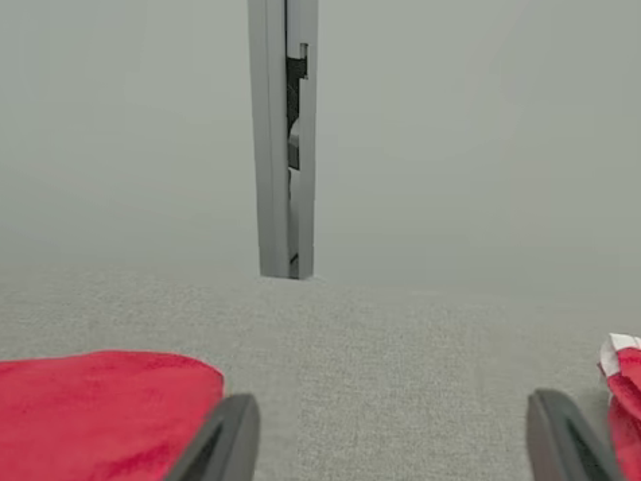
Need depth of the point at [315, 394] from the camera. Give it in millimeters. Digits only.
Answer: 347
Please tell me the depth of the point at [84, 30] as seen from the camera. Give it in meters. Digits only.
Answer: 0.760
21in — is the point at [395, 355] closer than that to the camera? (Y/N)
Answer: Y
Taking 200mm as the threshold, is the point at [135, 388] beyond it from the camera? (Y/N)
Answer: Y
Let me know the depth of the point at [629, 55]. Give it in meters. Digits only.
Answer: 0.696
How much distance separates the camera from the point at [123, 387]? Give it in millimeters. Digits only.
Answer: 285
